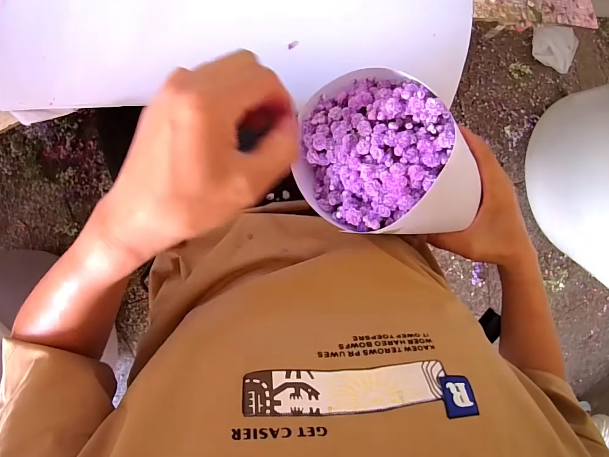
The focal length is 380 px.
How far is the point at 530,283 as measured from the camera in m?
0.341

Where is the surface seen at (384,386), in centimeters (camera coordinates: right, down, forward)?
(4.7, 8.9, 19.8)

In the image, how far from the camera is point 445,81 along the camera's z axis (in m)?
0.421

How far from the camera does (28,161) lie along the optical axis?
2.817 feet

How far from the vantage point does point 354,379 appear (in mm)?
202

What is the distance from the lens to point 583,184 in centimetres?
85.7

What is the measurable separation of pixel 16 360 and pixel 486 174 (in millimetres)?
436

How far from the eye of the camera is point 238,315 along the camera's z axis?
235mm

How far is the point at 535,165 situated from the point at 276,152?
113.5 centimetres

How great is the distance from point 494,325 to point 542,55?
1146 mm

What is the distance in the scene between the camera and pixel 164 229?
0.634 ft

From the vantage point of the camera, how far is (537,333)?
345mm

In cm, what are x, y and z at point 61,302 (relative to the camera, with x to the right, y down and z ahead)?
(-16.5, 4.9, 21.3)

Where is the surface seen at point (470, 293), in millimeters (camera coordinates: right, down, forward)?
(587, 221, 1218)

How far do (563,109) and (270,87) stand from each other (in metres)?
1.150

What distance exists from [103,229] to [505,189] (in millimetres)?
336

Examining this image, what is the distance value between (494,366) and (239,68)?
0.822 feet

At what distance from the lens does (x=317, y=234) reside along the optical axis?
31.6 cm
